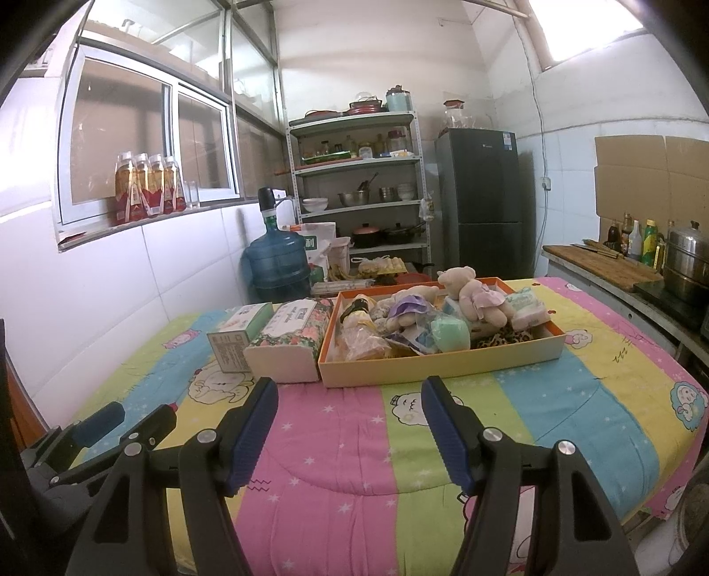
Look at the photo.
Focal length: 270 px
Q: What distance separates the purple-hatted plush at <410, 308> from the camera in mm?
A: ~315 mm
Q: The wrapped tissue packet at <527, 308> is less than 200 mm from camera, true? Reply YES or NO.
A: NO
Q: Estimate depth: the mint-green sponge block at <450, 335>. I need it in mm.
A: ~277 mm
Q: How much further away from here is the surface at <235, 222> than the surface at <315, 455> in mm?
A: ~817 mm
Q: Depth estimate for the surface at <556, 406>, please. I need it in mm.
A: ~201 mm
